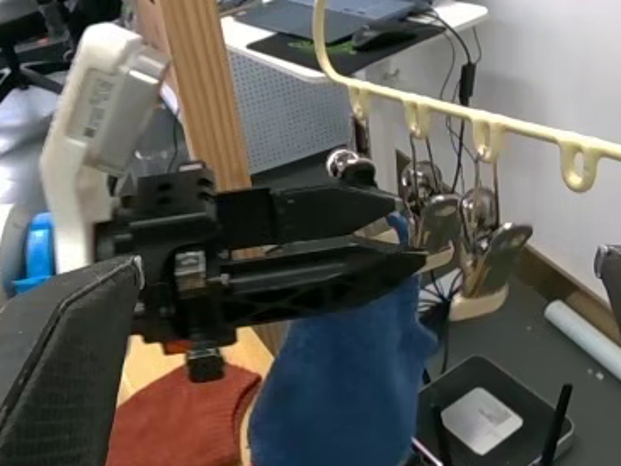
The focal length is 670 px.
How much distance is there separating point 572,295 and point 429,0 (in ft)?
2.111

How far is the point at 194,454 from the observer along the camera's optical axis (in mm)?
419

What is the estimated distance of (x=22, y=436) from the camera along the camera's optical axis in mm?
65

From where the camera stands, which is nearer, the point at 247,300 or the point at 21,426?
the point at 21,426

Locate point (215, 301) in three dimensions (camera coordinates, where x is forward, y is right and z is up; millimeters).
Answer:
(204, -29, -21)

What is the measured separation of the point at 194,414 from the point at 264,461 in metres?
0.161

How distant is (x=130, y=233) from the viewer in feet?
0.687

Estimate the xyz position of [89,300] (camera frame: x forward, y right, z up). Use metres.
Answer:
(0.085, -0.028, -0.008)

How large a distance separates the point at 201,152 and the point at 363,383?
0.325 metres

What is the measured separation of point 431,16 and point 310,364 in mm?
1015

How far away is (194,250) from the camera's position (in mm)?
209

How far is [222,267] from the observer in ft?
0.684

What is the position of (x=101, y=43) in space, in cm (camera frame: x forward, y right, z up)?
(18.9, -6.0, 5.5)

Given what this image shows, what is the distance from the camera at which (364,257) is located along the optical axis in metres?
0.209

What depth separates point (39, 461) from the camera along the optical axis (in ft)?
0.225

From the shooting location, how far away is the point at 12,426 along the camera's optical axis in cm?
6.4

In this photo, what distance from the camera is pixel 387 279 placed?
0.700 feet

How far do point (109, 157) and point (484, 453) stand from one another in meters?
0.978

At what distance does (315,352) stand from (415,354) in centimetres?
5.3
